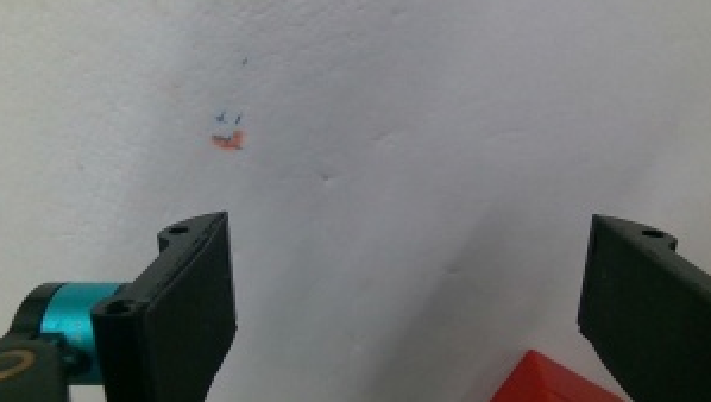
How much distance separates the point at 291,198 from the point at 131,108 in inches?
2.00

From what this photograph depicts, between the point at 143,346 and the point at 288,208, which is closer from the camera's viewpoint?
the point at 143,346

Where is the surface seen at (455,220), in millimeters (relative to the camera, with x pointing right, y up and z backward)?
(26, -5, -137)

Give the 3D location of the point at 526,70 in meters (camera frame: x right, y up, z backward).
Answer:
(0.042, 0.032, -0.126)

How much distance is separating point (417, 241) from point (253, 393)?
7.1 cm

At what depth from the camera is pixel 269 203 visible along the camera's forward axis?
0.471 feet

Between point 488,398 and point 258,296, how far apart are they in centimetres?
7.3

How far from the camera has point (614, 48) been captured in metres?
0.122

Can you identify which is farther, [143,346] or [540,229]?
[540,229]

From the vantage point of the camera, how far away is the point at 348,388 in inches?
6.02

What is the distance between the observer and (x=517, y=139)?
0.130 metres

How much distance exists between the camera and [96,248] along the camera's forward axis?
15.5 cm

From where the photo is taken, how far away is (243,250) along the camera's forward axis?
14.8 cm

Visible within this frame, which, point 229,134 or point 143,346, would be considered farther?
point 229,134

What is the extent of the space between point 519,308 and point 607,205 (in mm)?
35

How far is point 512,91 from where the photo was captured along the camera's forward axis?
0.128 meters

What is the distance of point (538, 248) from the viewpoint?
0.444 ft

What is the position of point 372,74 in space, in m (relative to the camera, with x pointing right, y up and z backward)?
(0.004, 0.032, -0.132)

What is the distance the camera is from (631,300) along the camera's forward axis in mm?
85

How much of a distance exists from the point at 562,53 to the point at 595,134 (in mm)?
21

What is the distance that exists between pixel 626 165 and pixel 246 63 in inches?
3.93
